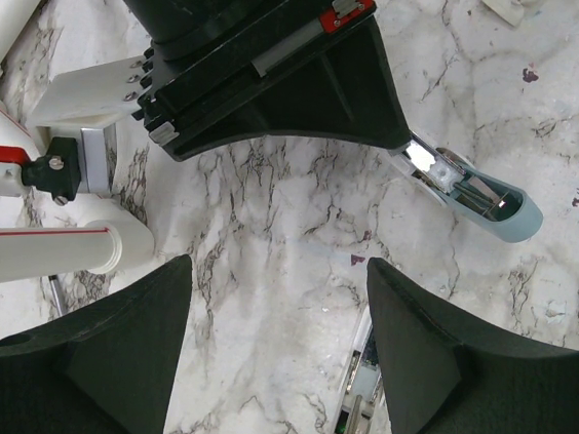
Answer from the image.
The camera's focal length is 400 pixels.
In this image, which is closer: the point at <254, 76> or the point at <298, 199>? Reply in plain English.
The point at <254, 76> sits closer.
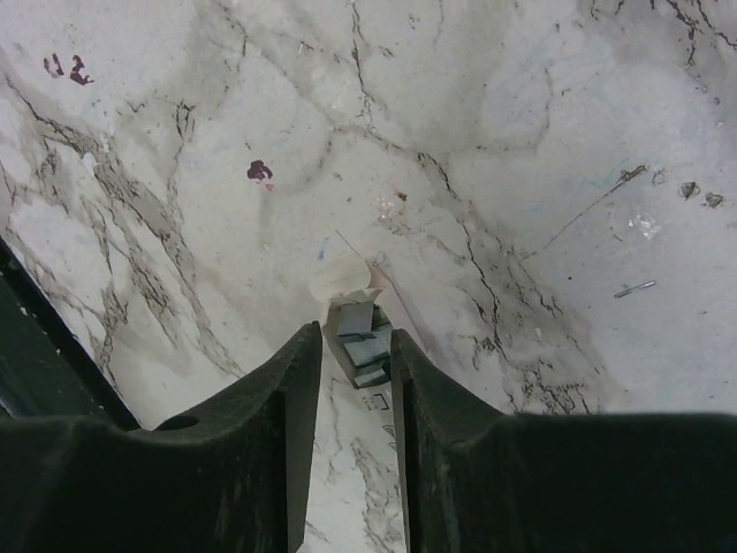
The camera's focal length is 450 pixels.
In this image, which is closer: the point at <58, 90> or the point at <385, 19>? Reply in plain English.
The point at <385, 19> sits closer.
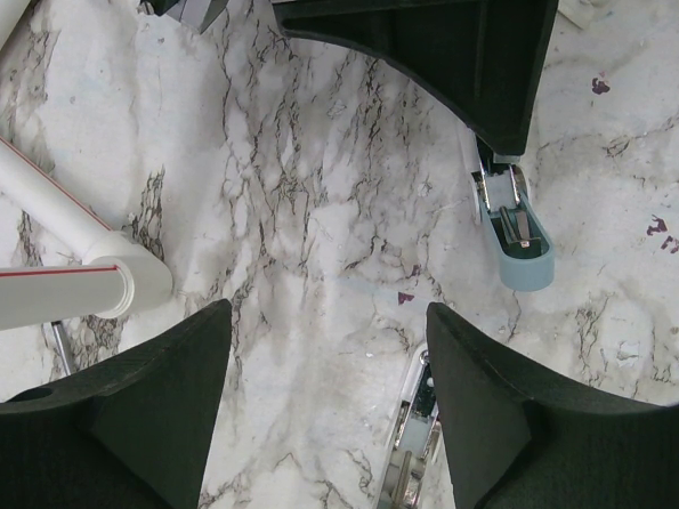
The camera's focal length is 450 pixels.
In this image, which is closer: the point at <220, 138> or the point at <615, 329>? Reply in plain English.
The point at <615, 329> sits closer.
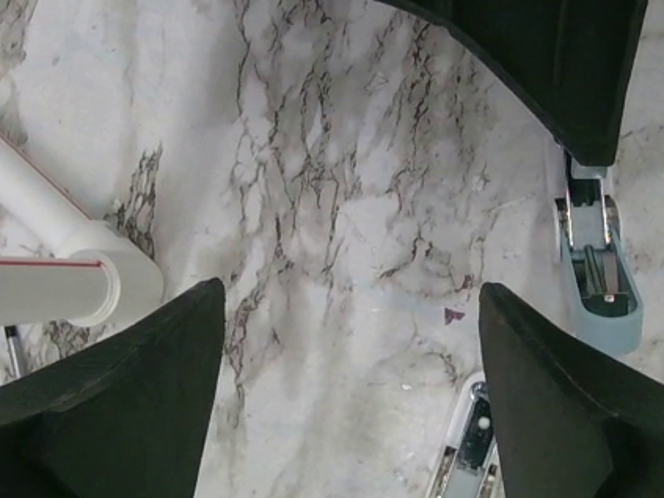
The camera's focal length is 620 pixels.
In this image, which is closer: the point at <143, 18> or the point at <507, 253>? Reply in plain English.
The point at <507, 253> sits closer.
